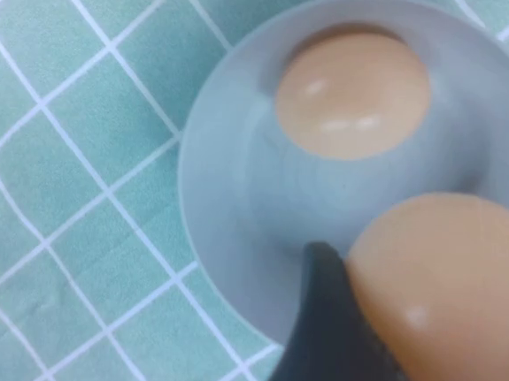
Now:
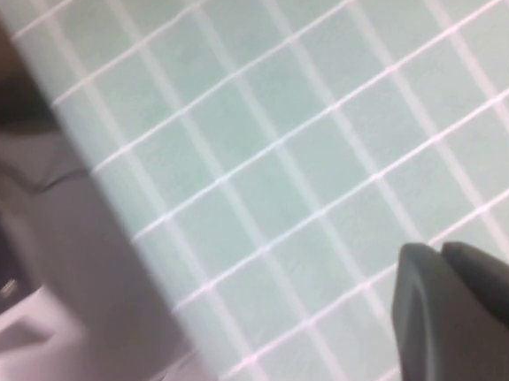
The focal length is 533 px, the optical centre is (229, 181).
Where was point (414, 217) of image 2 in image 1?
out of view
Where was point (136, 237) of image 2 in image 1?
out of view
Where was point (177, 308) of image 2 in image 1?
out of view
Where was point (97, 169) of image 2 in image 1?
out of view
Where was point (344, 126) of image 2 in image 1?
out of view
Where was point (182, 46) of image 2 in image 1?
out of view
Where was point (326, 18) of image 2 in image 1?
out of view
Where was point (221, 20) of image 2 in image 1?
out of view
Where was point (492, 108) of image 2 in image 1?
out of view
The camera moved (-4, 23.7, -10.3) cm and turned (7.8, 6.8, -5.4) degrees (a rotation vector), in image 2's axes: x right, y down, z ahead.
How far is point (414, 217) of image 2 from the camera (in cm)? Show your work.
Match in image 1: out of view, so can't triangulate
Depth by eye ≈ 31.0 cm
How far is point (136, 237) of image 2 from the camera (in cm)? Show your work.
Match in image 1: out of view, so can't triangulate
Depth by eye ≈ 32.3 cm
